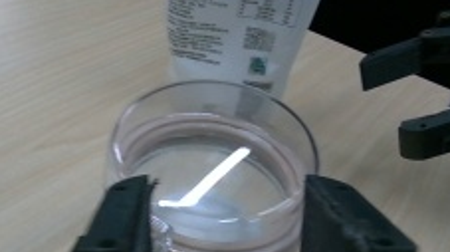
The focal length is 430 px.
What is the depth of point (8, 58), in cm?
38.5
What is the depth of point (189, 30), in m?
0.301
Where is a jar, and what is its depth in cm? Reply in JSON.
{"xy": [211, 151], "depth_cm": 18.7}
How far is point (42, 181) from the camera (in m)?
0.282
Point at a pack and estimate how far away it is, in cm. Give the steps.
Position in the image: (250, 8)
Endpoints: (167, 17), (312, 17)
Size in pixels = 312 − 167 = 145 px
Actual size ≈ 9.8 cm
Distance = focal length × actual size ÷ size in pixels = 430 × 9.8 ÷ 145 = 29.1 cm
